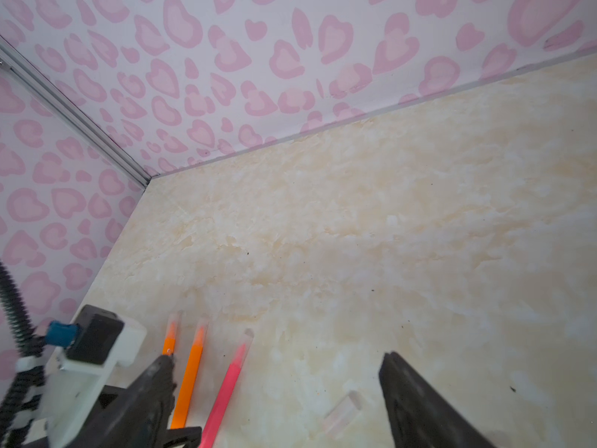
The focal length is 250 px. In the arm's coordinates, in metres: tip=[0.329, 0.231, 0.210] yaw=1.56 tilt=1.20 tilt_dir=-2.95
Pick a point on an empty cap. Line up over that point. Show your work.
Empty cap: at (344, 412)
Spot straight below the gripper: (372, 413)
Gap right in the image ≈ -0.027 m
Gap up in the image ≈ 0.002 m
Image right, in the arm's axes = (cos(yaw), sin(yaw)) = (cos(1.56), sin(1.56)) = (0.011, 1.000)
Image up, in the arm's axes = (-sin(yaw), cos(yaw)) = (-1.000, 0.011)
Move = gap right * image right + gap up * image up = -0.027 * (0.011, 1.000) + 0.002 * (-1.000, 0.011) = (-0.002, -0.027) m
Goal = tip + move = (0.329, 0.231) + (-0.002, -0.027) = (0.327, 0.204) m
Distance to move = sqrt((-0.002)^2 + (-0.027)^2) = 0.027 m
Lined up before the move (within 0.02 m)? 0.027 >= 0.02, so no
